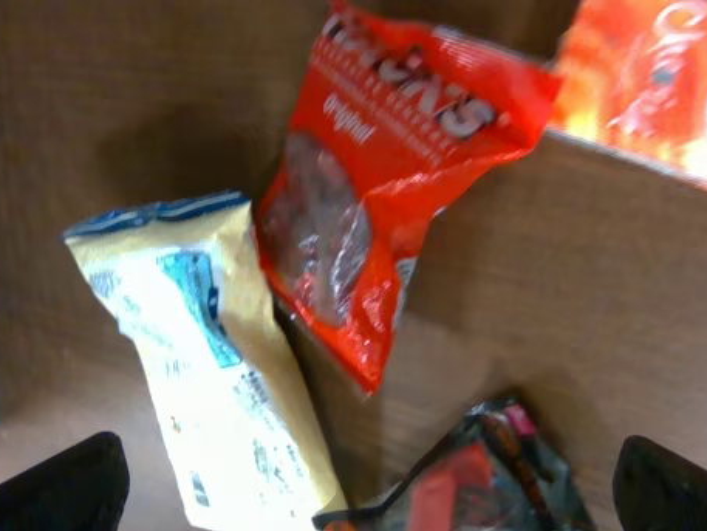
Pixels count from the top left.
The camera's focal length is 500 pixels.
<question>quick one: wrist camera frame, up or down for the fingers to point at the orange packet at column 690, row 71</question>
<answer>Up</answer>
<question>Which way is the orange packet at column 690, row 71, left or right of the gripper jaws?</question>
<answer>Right</answer>
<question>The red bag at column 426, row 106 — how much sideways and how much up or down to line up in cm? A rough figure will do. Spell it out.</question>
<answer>Right: two centimetres; up: five centimetres</answer>
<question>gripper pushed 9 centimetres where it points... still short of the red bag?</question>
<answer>Yes</answer>
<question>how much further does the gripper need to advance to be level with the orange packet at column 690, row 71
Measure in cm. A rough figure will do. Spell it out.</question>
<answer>Ten centimetres</answer>
